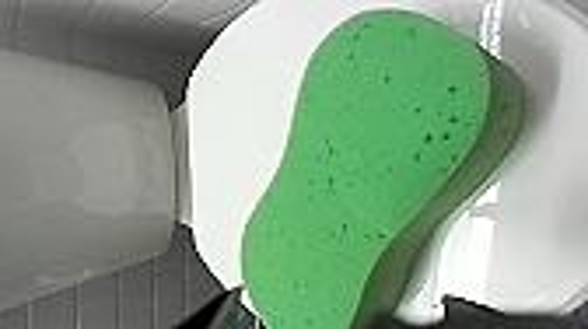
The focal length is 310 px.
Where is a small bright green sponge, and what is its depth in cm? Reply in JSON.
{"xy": [390, 120], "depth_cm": 16.5}
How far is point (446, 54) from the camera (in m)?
0.14
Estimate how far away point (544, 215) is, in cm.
16.3
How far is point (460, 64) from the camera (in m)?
0.14
